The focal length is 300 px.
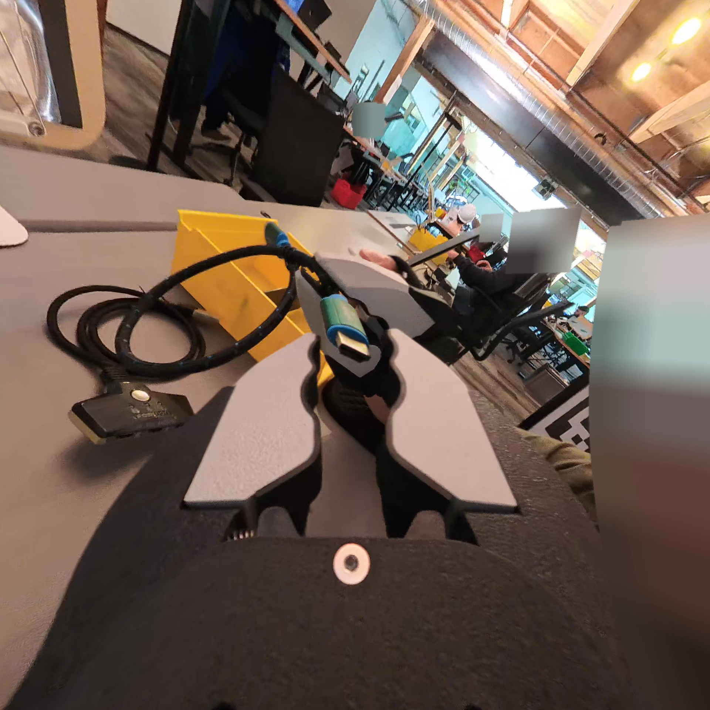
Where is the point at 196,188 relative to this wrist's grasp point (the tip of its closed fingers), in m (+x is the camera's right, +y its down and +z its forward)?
(-0.364, -0.374, 0.541)

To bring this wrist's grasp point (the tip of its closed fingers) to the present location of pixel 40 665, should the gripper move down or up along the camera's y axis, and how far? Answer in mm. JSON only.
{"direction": "down", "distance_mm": 52}

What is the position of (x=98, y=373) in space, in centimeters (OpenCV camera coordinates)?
(-25.9, 1.9, 30.1)

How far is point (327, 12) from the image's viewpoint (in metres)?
2.147

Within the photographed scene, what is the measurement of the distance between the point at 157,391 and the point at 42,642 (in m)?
0.181

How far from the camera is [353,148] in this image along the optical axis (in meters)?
4.694

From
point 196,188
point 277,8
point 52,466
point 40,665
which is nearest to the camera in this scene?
point 40,665

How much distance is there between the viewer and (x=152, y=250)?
0.464 m

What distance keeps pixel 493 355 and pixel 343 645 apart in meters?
4.598

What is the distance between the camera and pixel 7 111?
25.7 centimetres

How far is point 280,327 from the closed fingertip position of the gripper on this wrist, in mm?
265

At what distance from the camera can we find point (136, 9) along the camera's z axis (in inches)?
139.44

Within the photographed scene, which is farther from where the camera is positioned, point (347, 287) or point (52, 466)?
point (52, 466)

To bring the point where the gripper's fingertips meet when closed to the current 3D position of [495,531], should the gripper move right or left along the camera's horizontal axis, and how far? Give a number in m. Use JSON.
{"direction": "right", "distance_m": 0.029}

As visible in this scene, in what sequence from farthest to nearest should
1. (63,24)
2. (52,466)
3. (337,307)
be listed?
(63,24) → (52,466) → (337,307)

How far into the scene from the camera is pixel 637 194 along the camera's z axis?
4512 mm

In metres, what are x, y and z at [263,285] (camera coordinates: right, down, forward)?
(-0.178, -0.135, 0.581)

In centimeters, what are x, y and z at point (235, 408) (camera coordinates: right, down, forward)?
(-3.4, 1.5, 8.5)

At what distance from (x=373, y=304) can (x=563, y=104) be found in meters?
6.590

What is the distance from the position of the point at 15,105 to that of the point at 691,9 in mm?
5274

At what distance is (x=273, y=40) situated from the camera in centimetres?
236.6

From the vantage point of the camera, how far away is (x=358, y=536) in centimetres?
35.8

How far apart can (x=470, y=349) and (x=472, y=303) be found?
0.336 meters

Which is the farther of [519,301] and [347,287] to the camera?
[519,301]

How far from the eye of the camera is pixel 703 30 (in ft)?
9.423

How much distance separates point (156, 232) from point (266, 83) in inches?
115.16

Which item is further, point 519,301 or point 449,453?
point 519,301
